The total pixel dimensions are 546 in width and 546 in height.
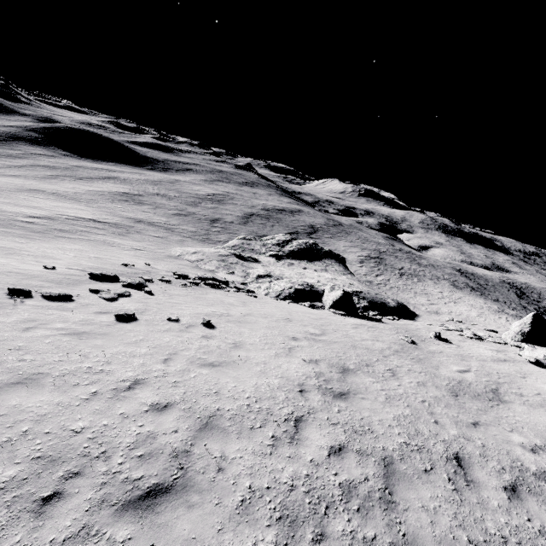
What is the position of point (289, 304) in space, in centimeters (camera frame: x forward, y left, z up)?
(2045, -125, -240)

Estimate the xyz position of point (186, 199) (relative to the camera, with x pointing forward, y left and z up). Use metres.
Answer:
(76.00, 24.11, 20.54)

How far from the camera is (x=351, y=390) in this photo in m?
8.86

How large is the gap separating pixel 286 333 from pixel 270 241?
1352 inches

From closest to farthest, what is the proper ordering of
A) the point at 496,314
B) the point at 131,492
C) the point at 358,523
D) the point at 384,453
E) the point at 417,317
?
the point at 131,492, the point at 358,523, the point at 384,453, the point at 417,317, the point at 496,314

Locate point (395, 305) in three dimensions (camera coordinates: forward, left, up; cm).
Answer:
(2898, -1300, -349)

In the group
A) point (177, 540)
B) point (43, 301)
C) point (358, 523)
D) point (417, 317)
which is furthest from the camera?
point (417, 317)

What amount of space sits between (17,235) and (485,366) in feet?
103

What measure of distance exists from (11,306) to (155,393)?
6.77 metres

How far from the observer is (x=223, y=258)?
3095cm

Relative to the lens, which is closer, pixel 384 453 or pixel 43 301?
pixel 384 453

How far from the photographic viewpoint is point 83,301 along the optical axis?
11078 mm

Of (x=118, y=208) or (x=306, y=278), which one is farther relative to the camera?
(x=118, y=208)

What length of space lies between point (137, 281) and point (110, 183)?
72.1m

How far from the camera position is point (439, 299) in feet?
151

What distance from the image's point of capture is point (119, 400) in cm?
606

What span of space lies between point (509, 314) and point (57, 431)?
2316 inches

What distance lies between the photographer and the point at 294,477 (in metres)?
5.33

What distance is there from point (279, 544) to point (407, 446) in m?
4.24

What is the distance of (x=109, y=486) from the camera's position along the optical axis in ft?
14.3

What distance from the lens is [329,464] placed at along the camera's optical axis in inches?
229

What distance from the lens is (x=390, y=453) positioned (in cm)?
654

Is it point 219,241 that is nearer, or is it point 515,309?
point 219,241
